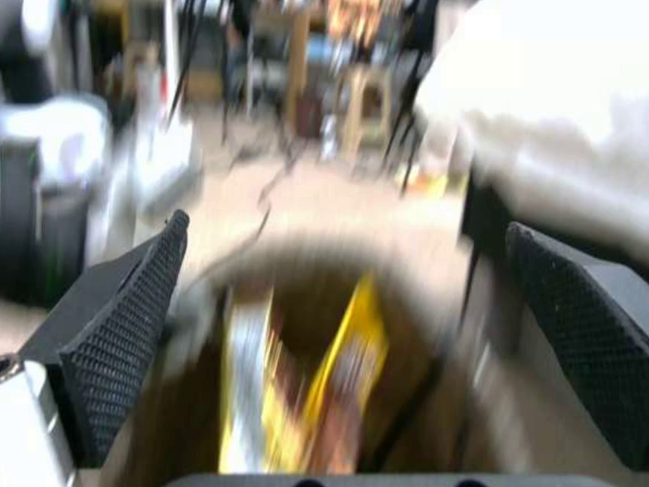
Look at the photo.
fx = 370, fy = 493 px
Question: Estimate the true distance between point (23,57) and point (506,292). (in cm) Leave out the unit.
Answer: 163.2

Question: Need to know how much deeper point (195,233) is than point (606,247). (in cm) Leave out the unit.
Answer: 69.7

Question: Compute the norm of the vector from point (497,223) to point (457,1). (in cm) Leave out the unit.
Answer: 121.1

